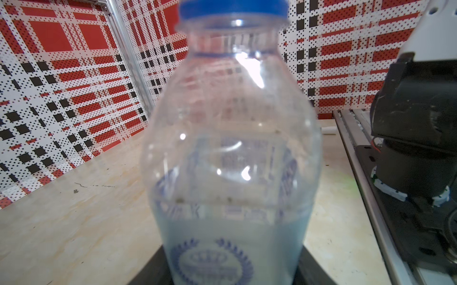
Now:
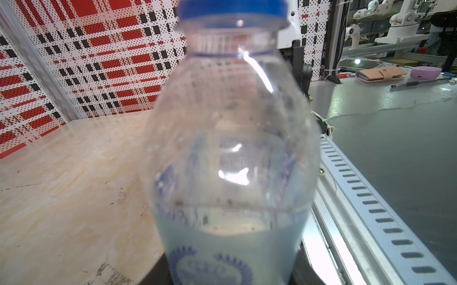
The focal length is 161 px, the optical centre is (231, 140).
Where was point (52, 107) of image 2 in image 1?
[142, 111]
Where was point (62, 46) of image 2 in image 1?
[155, 60]
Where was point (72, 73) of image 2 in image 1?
[159, 83]
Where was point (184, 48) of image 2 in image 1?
hidden
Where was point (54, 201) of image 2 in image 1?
[120, 215]
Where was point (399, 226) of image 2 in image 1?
out of view
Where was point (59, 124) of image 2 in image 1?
[144, 126]
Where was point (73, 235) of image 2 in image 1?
[122, 275]
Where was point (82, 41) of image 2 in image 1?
[170, 56]
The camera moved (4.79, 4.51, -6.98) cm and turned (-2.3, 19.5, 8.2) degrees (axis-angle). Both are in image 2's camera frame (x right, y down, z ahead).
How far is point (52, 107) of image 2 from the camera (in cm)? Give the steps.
Same point in image 1: (142, 111)
Lens distortion: small
Without the rotation = (142, 111) rotated by (2.3, -19.5, -8.2) degrees = (43, 116)
Parallax in x = 43 - 52 = -9 px, too small to triangulate
Depth ≈ 60.8 cm
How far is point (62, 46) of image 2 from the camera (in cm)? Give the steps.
Same point in image 1: (155, 60)
Lens distortion: small, but non-square pixels can throw off triangulation
Depth ≈ 54.9 cm
